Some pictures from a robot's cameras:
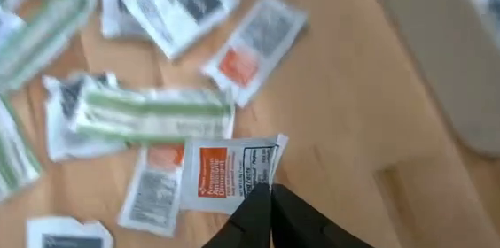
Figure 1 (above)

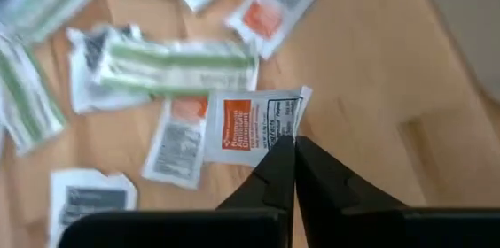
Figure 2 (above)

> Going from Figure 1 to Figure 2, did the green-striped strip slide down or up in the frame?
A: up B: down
A
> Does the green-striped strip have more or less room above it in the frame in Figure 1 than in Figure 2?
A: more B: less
A
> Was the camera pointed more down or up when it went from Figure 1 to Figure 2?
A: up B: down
B
